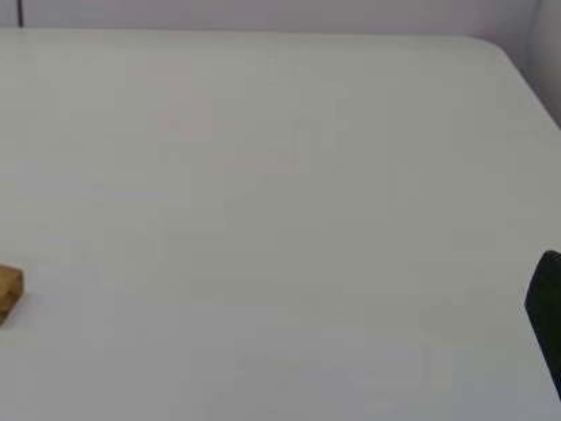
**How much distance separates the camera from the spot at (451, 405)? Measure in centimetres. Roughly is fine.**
38 centimetres

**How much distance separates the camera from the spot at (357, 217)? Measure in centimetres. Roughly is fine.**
49 centimetres

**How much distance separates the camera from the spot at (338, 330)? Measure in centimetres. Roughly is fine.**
41 centimetres

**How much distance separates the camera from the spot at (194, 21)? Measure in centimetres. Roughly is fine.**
67 centimetres

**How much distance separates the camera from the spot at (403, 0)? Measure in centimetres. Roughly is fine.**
69 centimetres

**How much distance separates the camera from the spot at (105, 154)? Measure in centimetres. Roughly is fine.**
52 centimetres

